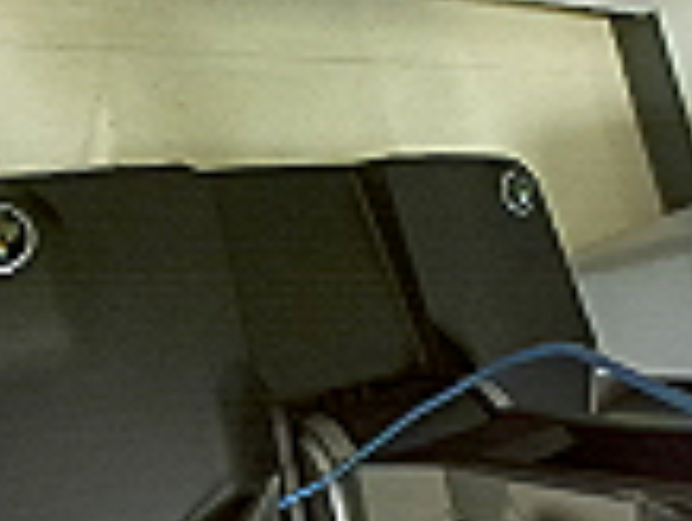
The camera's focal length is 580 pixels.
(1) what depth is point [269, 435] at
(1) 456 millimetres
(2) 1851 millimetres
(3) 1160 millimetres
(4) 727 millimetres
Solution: 1
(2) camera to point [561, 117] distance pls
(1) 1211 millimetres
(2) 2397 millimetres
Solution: 1
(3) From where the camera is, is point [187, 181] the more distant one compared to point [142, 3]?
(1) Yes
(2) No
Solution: 2
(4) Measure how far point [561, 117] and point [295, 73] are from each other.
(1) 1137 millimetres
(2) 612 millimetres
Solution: 2
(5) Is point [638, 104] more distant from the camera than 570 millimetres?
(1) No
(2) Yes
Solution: 2
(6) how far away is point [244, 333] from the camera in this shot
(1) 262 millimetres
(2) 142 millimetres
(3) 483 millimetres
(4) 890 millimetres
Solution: 3
